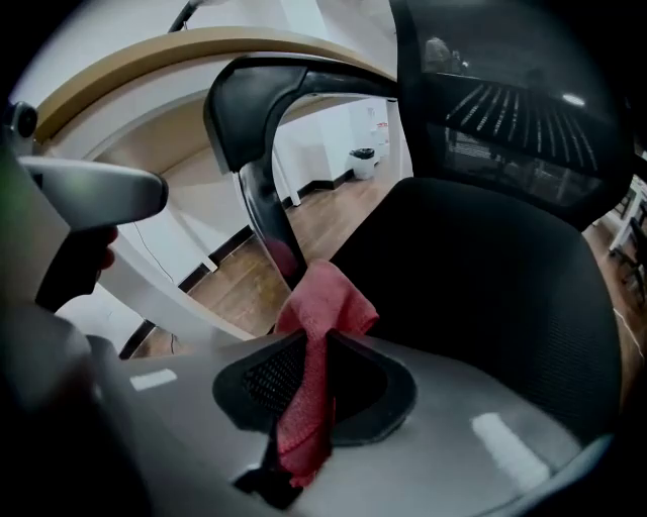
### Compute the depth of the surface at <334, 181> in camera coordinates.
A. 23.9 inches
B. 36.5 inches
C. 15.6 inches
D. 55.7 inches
D. 55.7 inches

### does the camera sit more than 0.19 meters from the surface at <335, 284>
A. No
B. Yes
A. No

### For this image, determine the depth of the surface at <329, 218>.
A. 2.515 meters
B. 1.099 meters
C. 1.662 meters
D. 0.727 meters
B. 1.099 meters

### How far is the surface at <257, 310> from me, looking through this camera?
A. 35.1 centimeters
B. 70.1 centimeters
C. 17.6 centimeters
B. 70.1 centimeters

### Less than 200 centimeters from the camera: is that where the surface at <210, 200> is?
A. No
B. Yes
B. Yes

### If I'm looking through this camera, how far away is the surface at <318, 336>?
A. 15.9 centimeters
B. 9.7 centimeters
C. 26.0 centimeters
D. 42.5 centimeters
B. 9.7 centimeters

